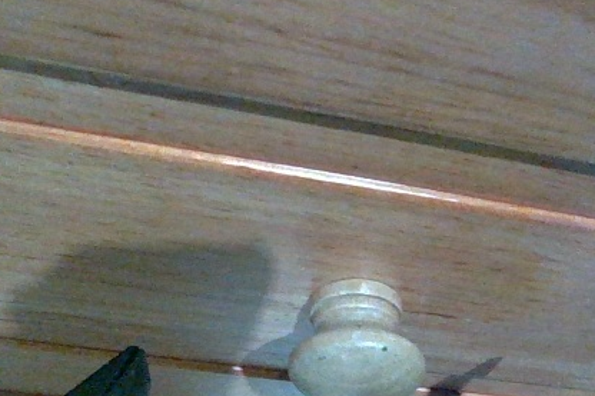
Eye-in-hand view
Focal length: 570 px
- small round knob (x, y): (355, 349)
